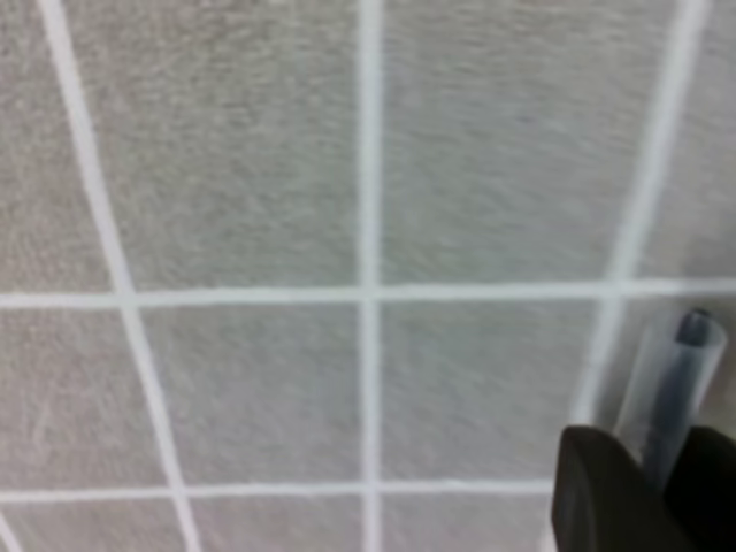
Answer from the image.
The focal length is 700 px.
Estimate the distance from the camera to the spot at (689, 308). I'd estimate 11.4cm.
Estimate the distance from the camera to the spot at (129, 444). I'd estimate 13.3cm.
Estimate the distance from the camera to the spot at (207, 73). I'd estimate 9.1cm.
